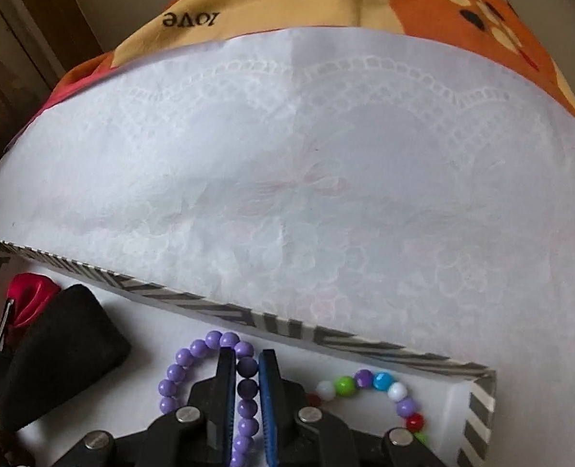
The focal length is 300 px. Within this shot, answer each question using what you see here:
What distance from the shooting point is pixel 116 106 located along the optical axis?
7.99 inches

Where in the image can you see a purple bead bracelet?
(169, 388)

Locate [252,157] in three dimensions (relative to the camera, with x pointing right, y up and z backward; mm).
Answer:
(-20, 45, -171)

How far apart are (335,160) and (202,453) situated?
0.154 metres

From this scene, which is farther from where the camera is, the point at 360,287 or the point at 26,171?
the point at 26,171

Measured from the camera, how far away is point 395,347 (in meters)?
0.099

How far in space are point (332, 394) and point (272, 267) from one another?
74mm

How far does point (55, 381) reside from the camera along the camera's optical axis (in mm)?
101

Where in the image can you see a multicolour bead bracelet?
[383,381]

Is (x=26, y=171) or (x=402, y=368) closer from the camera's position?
(x=402, y=368)

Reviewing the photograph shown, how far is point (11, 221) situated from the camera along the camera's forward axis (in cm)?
20.5

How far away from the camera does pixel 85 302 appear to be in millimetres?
124

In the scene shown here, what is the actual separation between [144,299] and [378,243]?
5.13 inches

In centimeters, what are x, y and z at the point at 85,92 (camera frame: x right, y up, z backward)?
(-18.5, 14.9, -21.4)

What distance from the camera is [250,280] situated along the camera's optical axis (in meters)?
0.158

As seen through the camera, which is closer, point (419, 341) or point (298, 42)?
point (419, 341)

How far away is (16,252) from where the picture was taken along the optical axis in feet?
0.510

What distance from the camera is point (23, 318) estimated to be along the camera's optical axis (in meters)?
0.134

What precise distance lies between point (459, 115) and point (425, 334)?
140 millimetres
